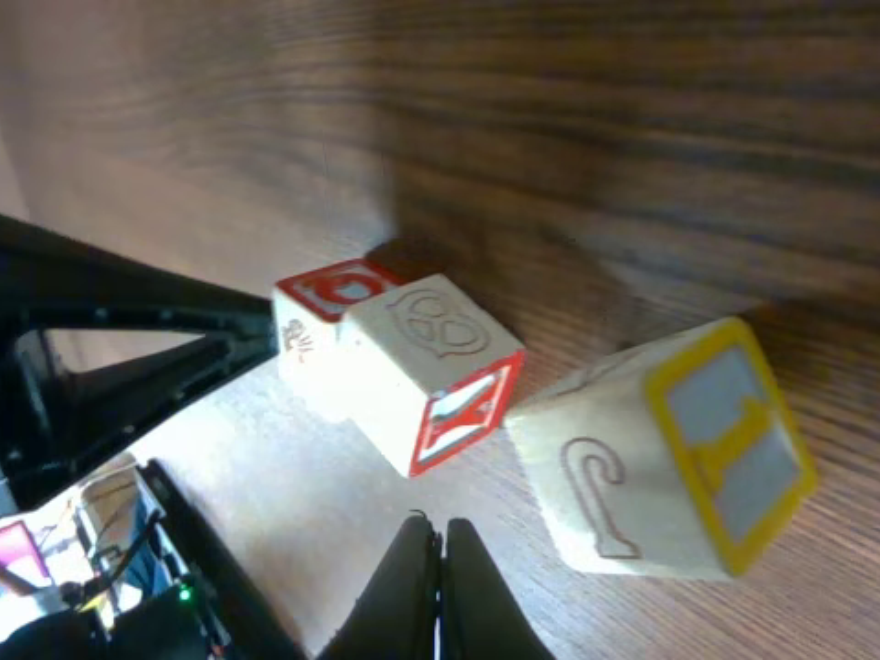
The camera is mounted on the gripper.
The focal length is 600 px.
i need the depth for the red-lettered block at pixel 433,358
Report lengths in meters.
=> 0.127 m
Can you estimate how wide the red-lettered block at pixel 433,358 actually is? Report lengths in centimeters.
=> 4.0 cm
